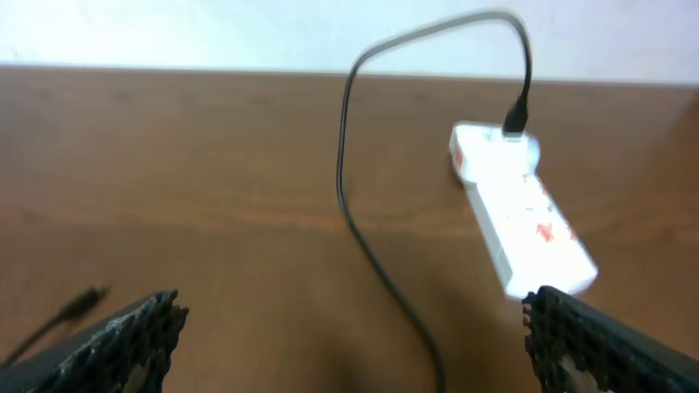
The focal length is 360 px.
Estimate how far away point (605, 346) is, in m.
0.065
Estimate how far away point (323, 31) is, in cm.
53.4
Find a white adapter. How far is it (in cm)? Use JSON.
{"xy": [540, 257], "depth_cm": 24.0}
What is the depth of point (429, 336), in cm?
22.5
